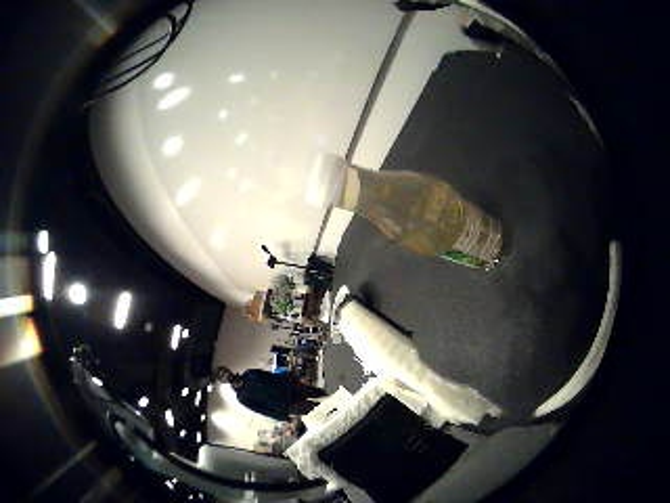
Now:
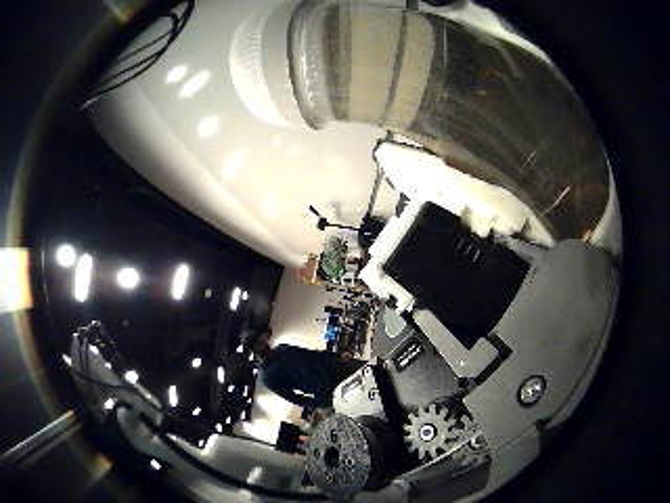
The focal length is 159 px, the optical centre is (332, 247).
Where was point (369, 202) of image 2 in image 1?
[315, 244]
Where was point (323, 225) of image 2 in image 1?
[273, 263]
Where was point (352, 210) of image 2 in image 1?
[299, 249]
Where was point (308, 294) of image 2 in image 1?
[253, 333]
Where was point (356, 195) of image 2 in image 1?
[303, 235]
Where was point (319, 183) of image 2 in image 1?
[272, 224]
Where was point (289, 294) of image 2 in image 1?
[233, 334]
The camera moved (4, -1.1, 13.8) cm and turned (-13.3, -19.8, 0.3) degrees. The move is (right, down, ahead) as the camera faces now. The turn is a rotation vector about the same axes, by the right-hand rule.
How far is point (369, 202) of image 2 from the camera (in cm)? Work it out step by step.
Match in image 1: (315, 244)
Lens distortion: small
With the camera's turn undone = (315, 244) rotated by (13.3, 19.8, -0.3) degrees = (371, 205)
Parallax in y = 205 - 202 = 3 px, too small to triangulate
Depth: about 105.4 cm
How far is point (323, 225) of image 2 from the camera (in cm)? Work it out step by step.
Match in image 1: (273, 263)
Lens distortion: small
With the camera's turn undone = (273, 263) rotated by (13.3, 19.8, -0.3) degrees = (331, 226)
Parallax in x = 331 - 323 = 8 px, too small to triangulate
Depth: about 129.4 cm
